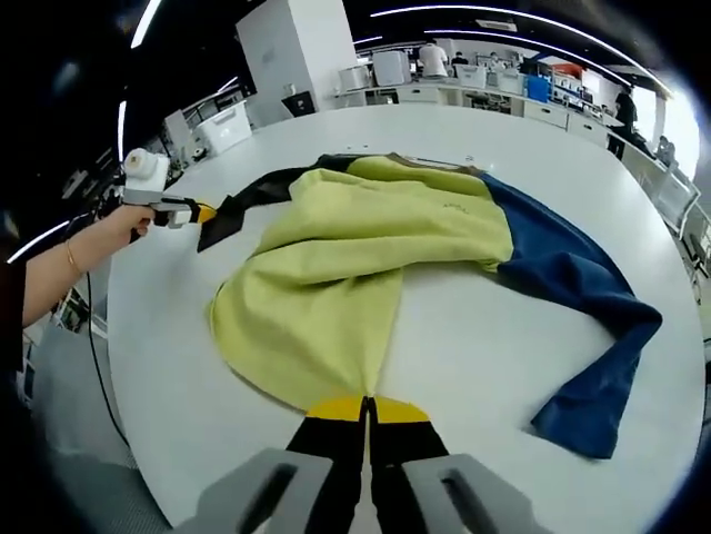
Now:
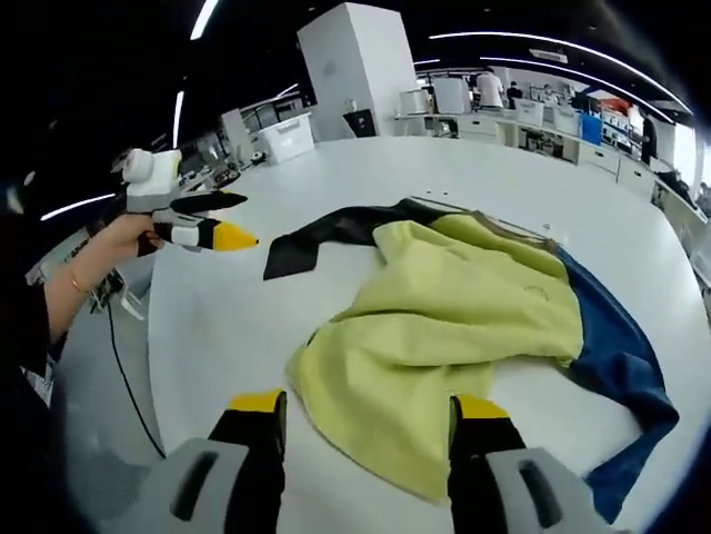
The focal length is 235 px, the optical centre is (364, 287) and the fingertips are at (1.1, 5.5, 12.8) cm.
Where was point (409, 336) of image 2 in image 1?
[306, 258]
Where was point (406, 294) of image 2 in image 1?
[304, 224]
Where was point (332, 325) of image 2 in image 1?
[241, 266]
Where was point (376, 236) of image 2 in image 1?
[290, 189]
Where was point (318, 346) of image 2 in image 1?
[231, 288]
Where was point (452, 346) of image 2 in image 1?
[351, 259]
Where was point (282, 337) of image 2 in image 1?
[206, 293]
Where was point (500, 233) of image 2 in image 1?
[414, 165]
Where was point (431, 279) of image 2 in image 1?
[333, 209]
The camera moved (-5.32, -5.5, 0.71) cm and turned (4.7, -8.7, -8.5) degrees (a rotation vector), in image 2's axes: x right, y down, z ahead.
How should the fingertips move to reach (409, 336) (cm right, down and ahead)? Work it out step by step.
In image 1: (306, 258)
Lens distortion: small
Without the rotation = (306, 258) rotated by (-4.7, 8.7, 8.5) degrees = (346, 272)
Shift in y = 272 - 336 = -64 px
Pixels from centre = 272 - 287 = -15 px
Depth = (focal length * move down - pixels from centre * move ahead) / shift = (235 * (-5.5) - (-15) * 0.71) / (-64) = (-1292.5 - (-10.65)) / (-64) = -1281.85 / (-64) = 20.0 cm
Right of the camera = (x - centre x) * depth / focal length = (409 - 364) * 20.0 / 235 = 3.8 cm
Down from the camera = (y - centre y) * depth / focal length = (336 - 287) * 20.0 / 235 = 4.2 cm
From the fingertips = (right, down, depth) - fingertips = (3.8, 4.2, 20.0) - (1.1, 5.5, 12.8) = (2.7, -1.3, 7.2) cm
Would closing now pinch that exact spot? no
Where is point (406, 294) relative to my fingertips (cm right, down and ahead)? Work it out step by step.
In image 1: (304, 224)
Lens distortion: small
Without the rotation = (304, 224) rotated by (-4.7, 8.7, 8.5) degrees = (350, 240)
Shift in x = 350 - 406 = -56 px
Pixels from centre = 350 - 364 = -14 px
Depth = (focal length * move right - pixels from centre * move ahead) / shift = (235 * (-5.32) - (-14) * 0.71) / (-56) = (-1250.2 - (-9.94)) / (-56) = -1240.26 / (-56) = 22.1 cm
Right of the camera = (x - centre x) * depth / focal length = (406 - 364) * 22.1 / 235 = 3.9 cm
Down from the camera = (y - centre y) * depth / focal length = (294 - 287) * 22.1 / 235 = 0.7 cm
From the fingertips = (right, down, depth) - fingertips = (3.9, 0.7, 22.1) - (1.1, 5.5, 12.8) = (2.8, -4.8, 9.3) cm
Would closing now pinch that exact spot? no
